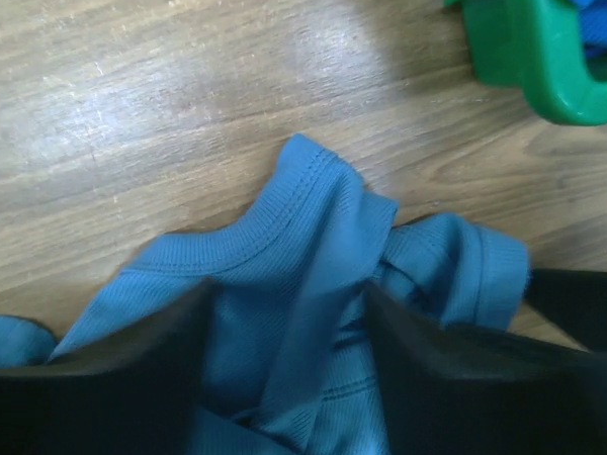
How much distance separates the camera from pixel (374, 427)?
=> 6.3 inches
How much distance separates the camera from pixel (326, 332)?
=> 5.8 inches
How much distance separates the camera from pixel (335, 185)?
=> 5.8 inches
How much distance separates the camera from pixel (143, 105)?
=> 6.0 inches
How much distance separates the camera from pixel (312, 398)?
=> 6.0 inches
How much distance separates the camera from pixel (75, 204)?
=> 6.3 inches
